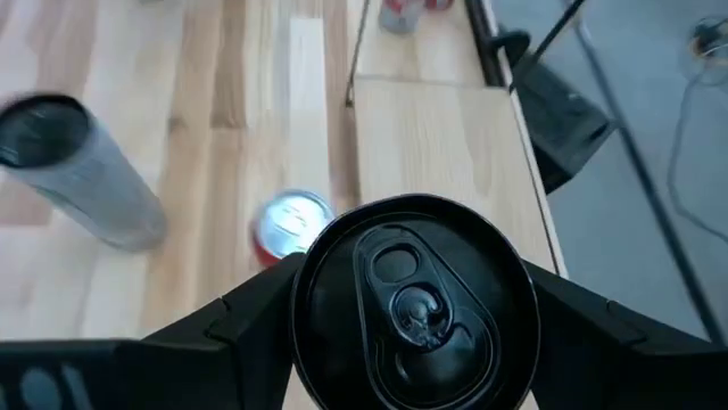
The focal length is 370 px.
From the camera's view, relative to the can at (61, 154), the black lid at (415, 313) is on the right.
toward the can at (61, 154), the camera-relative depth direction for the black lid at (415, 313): farther
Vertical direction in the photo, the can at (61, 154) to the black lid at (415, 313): down.
